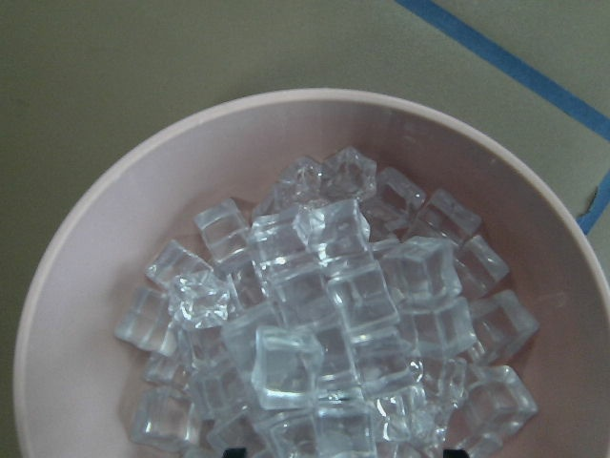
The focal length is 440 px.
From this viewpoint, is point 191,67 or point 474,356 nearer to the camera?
point 474,356

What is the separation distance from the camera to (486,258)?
0.609 feet

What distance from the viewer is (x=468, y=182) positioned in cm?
16.6

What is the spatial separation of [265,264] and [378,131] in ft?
0.23

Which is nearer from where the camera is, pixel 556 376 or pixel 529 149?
pixel 556 376

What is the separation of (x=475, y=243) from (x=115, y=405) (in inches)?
6.65

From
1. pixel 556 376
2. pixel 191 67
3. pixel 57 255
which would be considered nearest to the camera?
pixel 57 255

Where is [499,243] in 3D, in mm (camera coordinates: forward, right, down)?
(182, 80, 7)

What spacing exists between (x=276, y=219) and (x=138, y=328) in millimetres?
76

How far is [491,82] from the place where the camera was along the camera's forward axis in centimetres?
23.2

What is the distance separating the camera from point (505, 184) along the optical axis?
0.15m

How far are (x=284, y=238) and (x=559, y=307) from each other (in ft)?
0.35

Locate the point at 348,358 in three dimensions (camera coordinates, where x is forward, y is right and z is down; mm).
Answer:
(180, 17, 53)

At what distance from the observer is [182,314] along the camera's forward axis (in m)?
0.18

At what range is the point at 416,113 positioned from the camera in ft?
0.45

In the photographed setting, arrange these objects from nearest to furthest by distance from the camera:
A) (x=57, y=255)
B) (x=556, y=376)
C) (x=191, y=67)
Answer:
(x=57, y=255) → (x=556, y=376) → (x=191, y=67)

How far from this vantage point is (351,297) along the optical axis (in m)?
0.18

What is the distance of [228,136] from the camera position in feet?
0.50

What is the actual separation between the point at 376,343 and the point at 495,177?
8.0cm

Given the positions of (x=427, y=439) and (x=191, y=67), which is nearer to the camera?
(x=427, y=439)

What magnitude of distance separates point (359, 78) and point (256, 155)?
0.288 feet

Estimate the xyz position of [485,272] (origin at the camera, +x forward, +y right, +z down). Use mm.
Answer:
(186, 76, 19)

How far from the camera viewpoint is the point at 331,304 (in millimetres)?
180
